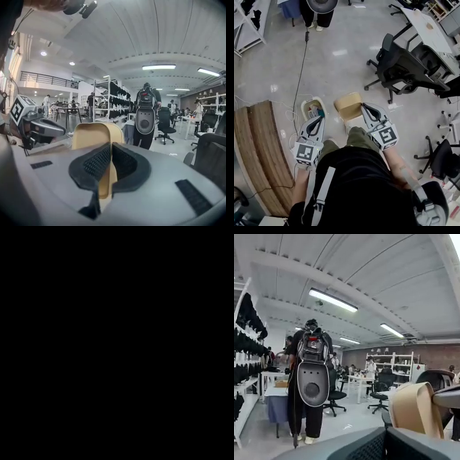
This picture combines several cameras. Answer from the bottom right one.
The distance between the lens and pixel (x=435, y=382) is 53.8 centimeters.
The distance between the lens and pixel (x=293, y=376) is 126.2 centimeters.
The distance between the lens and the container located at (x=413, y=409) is 12.2 centimeters.
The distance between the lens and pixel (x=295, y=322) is 523.8 centimeters.
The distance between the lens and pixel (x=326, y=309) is 380.2 centimeters.
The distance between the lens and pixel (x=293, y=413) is 121.2 centimeters.
